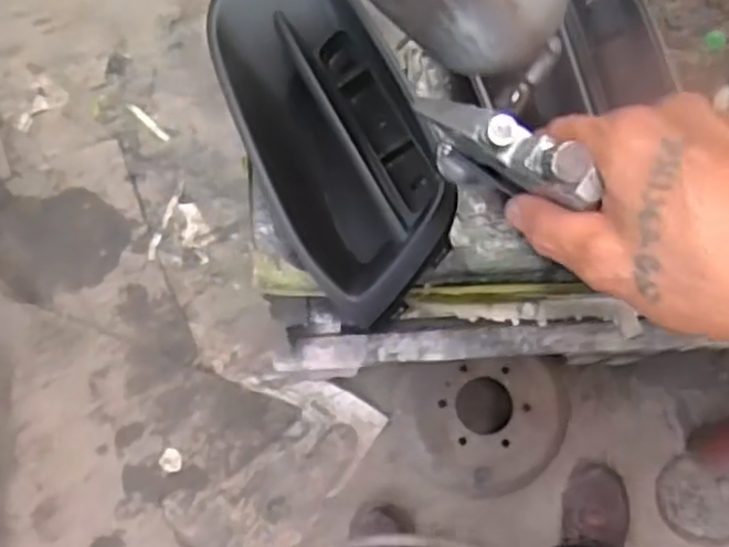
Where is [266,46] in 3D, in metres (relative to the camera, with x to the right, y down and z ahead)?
(-0.078, -0.177, 0.572)

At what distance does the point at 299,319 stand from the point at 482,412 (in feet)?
2.08

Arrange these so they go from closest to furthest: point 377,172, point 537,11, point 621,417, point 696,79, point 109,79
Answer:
point 537,11 → point 377,172 → point 696,79 → point 621,417 → point 109,79

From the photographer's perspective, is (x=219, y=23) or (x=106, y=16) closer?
(x=219, y=23)

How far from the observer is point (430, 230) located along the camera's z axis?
52.6 centimetres

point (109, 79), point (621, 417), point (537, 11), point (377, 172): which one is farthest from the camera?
point (109, 79)

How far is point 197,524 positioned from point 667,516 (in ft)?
2.63

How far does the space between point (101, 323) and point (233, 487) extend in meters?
0.39

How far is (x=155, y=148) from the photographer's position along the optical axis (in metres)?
1.40

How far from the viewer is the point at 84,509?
4.171 feet

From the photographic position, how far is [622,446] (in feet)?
4.21

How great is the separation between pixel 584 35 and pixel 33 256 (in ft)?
3.76

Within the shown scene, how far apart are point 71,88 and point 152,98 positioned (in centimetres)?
17.4

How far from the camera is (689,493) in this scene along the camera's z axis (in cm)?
124.8

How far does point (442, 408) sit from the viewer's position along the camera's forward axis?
1267 millimetres

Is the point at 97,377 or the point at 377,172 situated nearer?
the point at 377,172

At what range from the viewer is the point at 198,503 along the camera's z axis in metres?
1.27

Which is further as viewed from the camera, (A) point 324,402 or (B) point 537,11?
(A) point 324,402

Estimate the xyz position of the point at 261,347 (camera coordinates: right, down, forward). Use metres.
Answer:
(-0.192, 0.136, 1.334)

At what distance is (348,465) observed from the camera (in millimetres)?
1286

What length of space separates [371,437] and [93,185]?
71.2 cm

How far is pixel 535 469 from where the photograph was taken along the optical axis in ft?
4.11

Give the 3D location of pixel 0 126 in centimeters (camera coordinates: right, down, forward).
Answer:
(-72.2, -29.0, 140.7)
